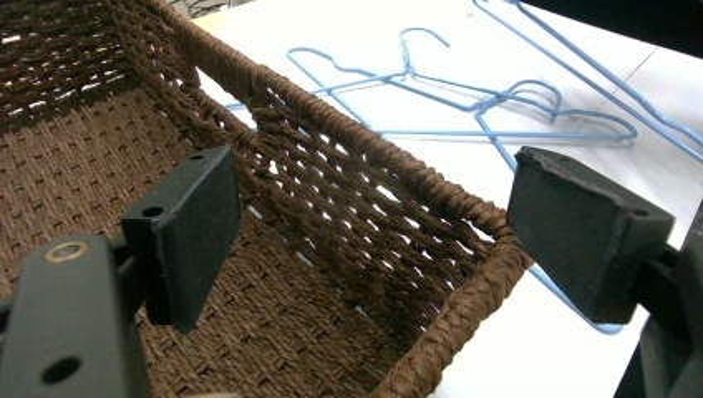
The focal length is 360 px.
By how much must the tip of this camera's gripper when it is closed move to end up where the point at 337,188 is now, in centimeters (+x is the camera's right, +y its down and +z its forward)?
(-1.1, -0.1, 6.5)

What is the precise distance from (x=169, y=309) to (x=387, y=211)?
0.096m

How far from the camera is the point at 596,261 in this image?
2.87 inches

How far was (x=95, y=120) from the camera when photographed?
1.023 feet

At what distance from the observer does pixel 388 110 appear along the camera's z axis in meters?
0.353

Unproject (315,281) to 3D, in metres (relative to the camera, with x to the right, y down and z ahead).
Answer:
(-0.022, 0.051, 0.225)

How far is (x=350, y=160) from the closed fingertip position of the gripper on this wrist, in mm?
50

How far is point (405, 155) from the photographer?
13.4cm

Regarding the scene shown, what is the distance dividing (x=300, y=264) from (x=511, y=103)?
282 millimetres

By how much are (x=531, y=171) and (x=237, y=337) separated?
0.570 ft

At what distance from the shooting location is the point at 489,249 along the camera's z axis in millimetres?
114

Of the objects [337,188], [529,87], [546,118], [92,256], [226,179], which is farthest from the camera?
[529,87]

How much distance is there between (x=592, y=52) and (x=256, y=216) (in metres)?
0.468

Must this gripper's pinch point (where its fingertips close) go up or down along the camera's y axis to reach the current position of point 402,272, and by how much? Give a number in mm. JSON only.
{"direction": "down", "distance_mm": 38}

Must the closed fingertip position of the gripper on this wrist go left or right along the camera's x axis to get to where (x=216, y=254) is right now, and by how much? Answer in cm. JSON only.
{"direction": "left", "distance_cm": 3.8}

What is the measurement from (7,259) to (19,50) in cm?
17.6

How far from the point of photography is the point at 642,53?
456mm

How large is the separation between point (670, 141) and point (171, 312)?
1.446 ft

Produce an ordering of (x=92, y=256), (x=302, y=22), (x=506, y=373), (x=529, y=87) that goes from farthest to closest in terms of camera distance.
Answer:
1. (x=302, y=22)
2. (x=529, y=87)
3. (x=506, y=373)
4. (x=92, y=256)

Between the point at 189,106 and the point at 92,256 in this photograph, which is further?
the point at 189,106

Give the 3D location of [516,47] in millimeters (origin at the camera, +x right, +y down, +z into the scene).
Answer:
(210, -193, 455)

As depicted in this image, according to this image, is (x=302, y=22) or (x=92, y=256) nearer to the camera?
(x=92, y=256)

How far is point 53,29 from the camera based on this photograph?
293 mm

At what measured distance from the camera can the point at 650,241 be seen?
6.7 centimetres

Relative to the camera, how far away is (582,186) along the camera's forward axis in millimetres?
77

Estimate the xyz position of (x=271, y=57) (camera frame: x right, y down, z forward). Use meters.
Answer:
(-0.092, -0.162, 0.408)
